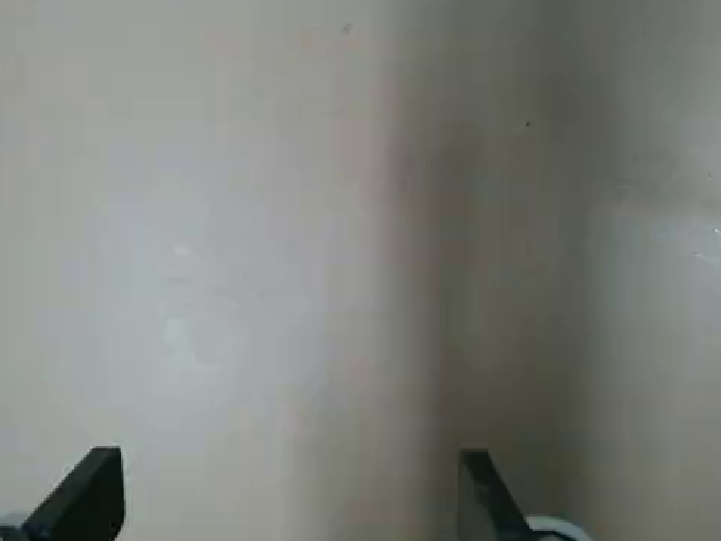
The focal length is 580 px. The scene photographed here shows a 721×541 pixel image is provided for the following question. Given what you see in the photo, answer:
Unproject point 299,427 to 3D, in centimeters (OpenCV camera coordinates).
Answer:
(-6.4, 16.4, 59.4)

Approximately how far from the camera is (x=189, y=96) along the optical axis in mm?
520

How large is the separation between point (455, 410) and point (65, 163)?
457 millimetres

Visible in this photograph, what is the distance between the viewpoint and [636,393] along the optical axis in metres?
0.611

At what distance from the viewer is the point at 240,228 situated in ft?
1.797

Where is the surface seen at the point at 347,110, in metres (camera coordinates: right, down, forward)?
(-0.012, -0.149, 0.532)

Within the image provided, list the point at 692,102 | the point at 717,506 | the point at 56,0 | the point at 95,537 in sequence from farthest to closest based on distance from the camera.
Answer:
the point at 717,506, the point at 692,102, the point at 56,0, the point at 95,537

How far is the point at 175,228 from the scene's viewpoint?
1.783 feet

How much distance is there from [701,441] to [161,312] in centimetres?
58.0

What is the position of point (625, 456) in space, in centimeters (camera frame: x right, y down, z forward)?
(28.1, 19.8, 62.5)

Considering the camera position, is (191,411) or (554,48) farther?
(191,411)

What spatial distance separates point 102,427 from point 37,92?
0.338m

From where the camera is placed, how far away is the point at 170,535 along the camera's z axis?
0.611m

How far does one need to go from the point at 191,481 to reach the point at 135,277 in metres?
0.227

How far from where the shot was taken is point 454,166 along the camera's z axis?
1.802ft

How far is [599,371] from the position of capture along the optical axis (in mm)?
603

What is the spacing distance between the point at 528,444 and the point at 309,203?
0.341m

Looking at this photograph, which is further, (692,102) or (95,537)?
(692,102)

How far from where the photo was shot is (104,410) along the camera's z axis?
1.891 ft

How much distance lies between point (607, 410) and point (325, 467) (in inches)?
11.87

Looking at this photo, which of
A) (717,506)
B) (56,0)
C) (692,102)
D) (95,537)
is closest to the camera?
(95,537)

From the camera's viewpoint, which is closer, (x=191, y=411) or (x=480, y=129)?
(x=480, y=129)

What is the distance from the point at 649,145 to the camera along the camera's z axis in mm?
557
